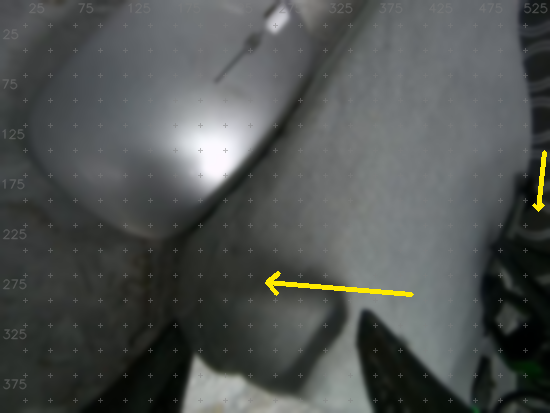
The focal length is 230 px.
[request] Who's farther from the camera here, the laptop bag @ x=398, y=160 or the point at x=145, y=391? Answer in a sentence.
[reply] It's the laptop bag @ x=398, y=160.
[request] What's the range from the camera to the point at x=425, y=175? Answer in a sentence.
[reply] I'd estimate 12.7 centimeters.
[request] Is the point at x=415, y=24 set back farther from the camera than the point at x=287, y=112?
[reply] yes
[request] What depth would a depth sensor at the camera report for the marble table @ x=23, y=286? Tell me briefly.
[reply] Looks like 6.9 centimeters.
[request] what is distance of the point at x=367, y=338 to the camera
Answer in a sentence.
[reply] Its depth is about 8.8 centimeters.
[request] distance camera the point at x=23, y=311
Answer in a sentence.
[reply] It's about 7.0 centimeters away.
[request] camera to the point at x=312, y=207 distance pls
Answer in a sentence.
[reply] I'd say 9.0 centimeters.
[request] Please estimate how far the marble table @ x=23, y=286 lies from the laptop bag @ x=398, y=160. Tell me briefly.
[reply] Close to 14.6 centimeters.
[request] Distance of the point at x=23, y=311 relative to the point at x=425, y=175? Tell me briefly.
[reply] Looks like 17.4 centimeters.
